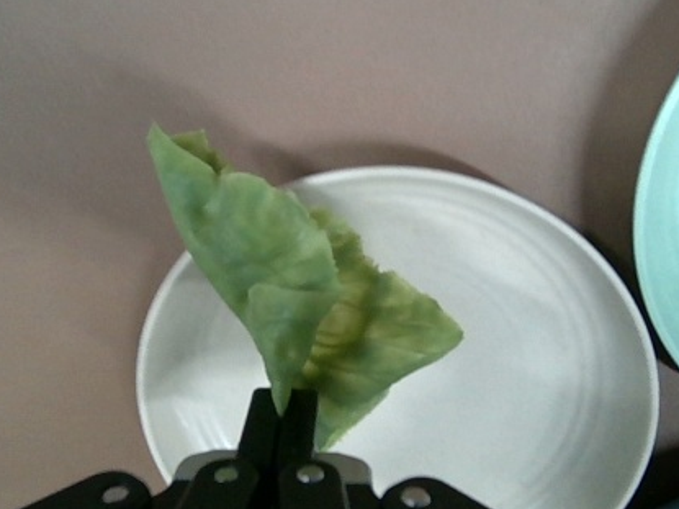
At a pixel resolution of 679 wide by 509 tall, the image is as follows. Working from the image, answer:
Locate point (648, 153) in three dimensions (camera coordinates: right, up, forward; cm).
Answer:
(9.7, 3.2, 19.8)

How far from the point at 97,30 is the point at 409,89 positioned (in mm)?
117

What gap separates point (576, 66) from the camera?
0.216m

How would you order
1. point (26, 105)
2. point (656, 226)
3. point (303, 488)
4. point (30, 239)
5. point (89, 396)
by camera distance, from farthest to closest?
point (89, 396)
point (30, 239)
point (26, 105)
point (656, 226)
point (303, 488)

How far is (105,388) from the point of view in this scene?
28.4 cm

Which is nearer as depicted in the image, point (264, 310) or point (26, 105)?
point (264, 310)

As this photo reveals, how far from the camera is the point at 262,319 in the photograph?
0.482 ft

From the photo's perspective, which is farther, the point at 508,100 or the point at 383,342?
the point at 508,100

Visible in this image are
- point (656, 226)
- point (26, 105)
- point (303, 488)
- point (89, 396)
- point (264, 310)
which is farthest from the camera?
point (89, 396)

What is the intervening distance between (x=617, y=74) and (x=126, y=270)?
0.660ft

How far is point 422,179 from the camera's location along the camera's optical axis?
21.2 centimetres

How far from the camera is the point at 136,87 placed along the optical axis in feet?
0.760

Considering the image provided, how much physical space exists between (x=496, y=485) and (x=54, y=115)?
0.233 metres

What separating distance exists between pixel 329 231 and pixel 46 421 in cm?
19.6

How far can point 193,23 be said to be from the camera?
22.1 cm

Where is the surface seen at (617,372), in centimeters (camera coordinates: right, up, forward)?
(10.2, -4.3, 23.8)

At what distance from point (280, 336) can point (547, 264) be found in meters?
0.119

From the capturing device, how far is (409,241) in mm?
233

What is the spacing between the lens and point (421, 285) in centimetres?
24.2

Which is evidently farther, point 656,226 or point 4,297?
point 4,297

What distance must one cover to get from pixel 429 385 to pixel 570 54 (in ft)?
0.446

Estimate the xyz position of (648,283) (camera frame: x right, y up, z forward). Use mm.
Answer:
(104, -10, 217)

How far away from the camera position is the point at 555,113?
0.223 meters
